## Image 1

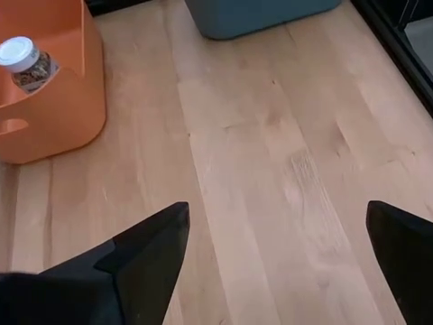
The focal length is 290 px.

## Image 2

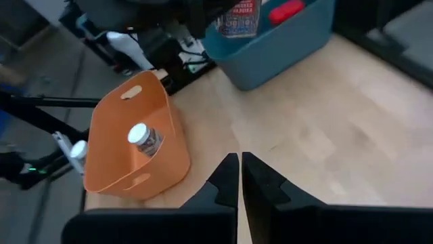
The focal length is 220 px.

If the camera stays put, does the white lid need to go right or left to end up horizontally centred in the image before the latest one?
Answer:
Right.
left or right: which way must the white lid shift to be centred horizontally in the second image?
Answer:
Right.
